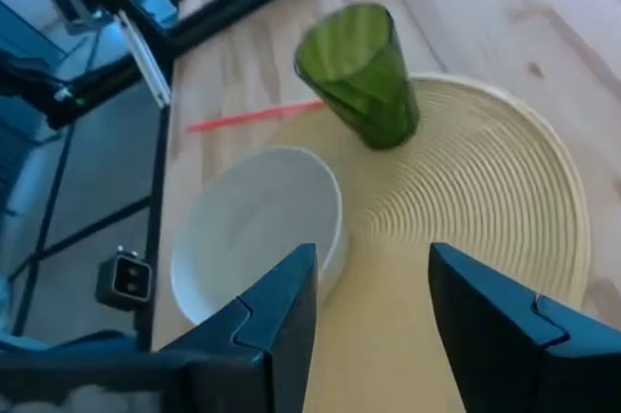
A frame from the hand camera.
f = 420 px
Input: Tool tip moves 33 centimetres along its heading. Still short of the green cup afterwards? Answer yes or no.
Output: no
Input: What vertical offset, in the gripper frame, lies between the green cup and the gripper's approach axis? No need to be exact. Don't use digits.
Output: three centimetres up
